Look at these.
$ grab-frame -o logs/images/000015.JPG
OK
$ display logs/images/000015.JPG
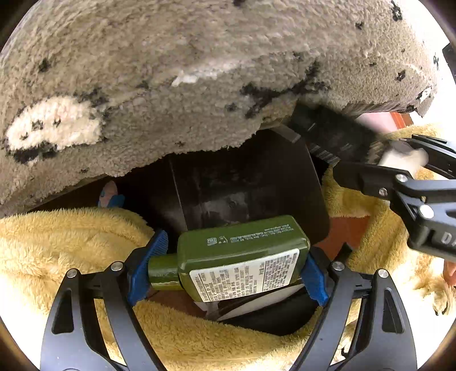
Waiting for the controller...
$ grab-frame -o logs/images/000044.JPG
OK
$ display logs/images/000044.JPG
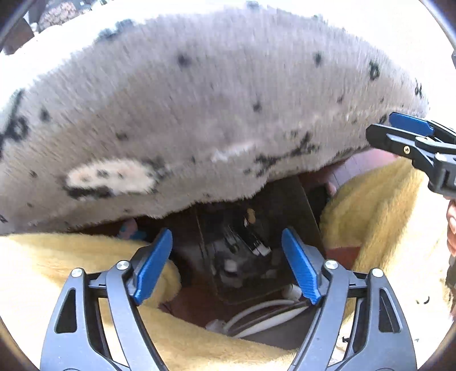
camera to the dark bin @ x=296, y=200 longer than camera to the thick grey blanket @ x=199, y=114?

Yes

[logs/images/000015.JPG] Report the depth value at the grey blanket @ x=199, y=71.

~8.5 cm

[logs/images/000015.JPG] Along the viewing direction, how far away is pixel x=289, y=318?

~19.5 cm

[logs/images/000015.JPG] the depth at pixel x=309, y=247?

~7.4 cm

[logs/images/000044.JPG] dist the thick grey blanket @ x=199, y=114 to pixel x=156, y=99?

~3.1 cm

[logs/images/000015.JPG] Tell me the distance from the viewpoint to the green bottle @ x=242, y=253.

~6.9 cm

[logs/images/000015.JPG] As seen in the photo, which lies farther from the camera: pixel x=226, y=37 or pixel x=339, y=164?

Pixel x=339, y=164

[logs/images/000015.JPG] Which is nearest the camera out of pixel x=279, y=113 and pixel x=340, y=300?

Pixel x=340, y=300

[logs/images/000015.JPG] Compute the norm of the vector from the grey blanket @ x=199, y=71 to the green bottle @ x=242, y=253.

~9.7 cm

